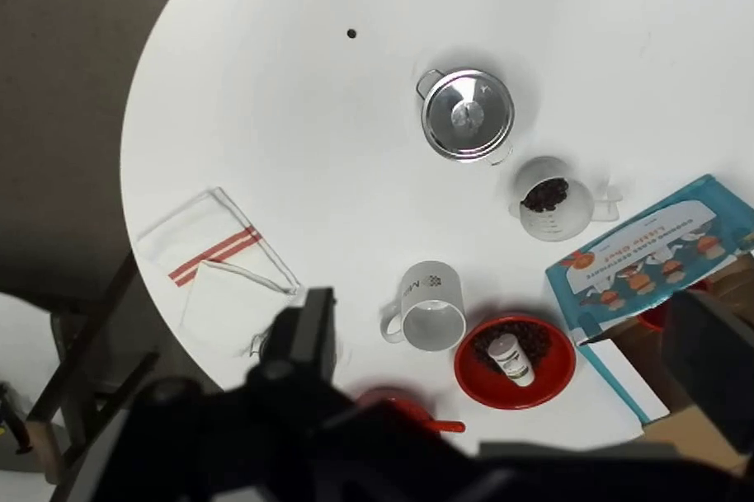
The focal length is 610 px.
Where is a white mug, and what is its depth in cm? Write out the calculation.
Location: (428, 306)
Edge pixels: (418, 348), (439, 261)
Apparent span = √((439 − 418)² + (348 − 261)²) = 89 px
Physical span ≈ 12.0 cm
Distance = focal length × physical span / apparent span = 610 × 12.0 / 89 = 82.2 cm
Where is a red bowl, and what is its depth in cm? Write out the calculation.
Location: (487, 384)
Edge pixels: (454, 362), (575, 362)
Apparent span = 575 − 454 = 121 px
Physical span ≈ 16.9 cm
Distance = focal length × physical span / apparent span = 610 × 16.9 / 121 = 85.2 cm
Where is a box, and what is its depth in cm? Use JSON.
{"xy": [699, 238], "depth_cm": 68.3}
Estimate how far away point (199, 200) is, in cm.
81.2
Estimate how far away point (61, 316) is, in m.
1.374
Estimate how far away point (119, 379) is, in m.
2.004
